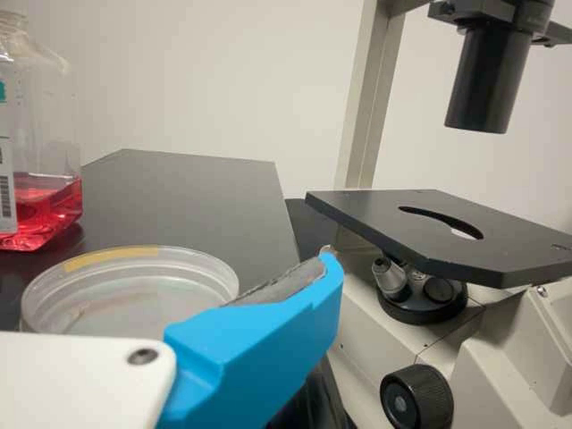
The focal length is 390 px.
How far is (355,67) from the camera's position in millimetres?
412

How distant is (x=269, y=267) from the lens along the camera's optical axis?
0.870 ft

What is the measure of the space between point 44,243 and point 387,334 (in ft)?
0.875

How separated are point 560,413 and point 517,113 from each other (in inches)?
38.07

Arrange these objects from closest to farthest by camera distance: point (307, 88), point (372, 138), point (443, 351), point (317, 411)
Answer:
point (317, 411), point (443, 351), point (372, 138), point (307, 88)

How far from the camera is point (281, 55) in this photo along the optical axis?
3.187 feet

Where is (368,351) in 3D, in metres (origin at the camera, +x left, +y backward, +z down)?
(-0.074, -0.351, 0.124)

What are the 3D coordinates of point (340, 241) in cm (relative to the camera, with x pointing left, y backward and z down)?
(-5.5, -40.0, 2.9)

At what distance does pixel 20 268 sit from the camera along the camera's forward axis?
0.233 m

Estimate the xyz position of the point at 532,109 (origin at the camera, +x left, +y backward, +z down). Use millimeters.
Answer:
(-629, -1010, -267)

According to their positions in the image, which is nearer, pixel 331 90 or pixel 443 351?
pixel 443 351

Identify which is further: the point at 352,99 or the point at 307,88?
the point at 307,88

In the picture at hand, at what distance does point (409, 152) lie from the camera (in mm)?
1053

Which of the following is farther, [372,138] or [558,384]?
[372,138]

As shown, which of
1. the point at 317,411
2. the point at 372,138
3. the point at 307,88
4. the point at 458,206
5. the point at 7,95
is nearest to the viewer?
the point at 317,411

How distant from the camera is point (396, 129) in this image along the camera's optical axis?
103.5 cm

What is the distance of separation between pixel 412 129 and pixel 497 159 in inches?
9.72

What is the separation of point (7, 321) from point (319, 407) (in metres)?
0.149

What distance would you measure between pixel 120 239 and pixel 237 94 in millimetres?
778

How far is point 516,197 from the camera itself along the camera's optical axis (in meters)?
1.089

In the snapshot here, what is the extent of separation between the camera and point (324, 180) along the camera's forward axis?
3.541ft

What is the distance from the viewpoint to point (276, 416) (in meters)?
0.144

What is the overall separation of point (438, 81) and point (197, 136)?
63.5cm
